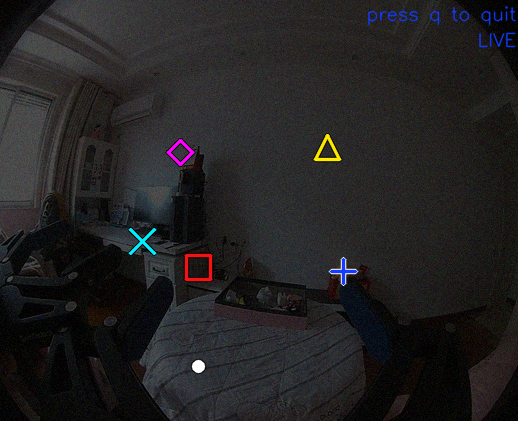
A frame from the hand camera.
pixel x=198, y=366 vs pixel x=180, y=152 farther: pixel x=180, y=152
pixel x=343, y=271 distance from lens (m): 1.4
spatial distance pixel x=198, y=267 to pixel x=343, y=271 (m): 1.1
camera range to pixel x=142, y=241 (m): 1.4
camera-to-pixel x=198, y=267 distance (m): 1.5
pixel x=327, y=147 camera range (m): 1.6
